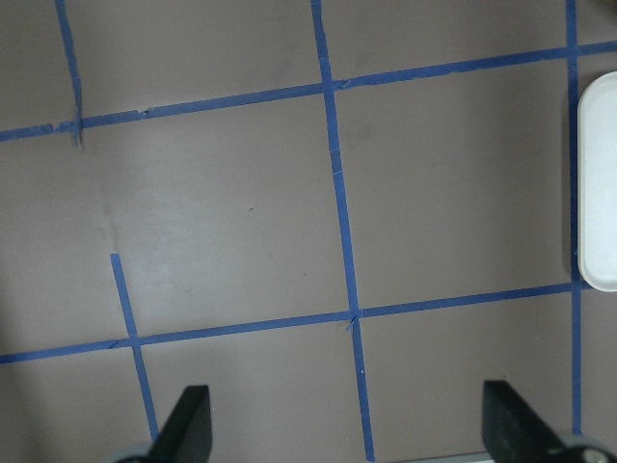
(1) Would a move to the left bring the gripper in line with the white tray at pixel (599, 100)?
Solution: No.
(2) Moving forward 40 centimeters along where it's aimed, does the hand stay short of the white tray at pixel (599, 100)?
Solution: No.
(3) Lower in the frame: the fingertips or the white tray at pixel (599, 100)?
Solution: The fingertips.
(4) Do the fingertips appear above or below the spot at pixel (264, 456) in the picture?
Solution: Above.
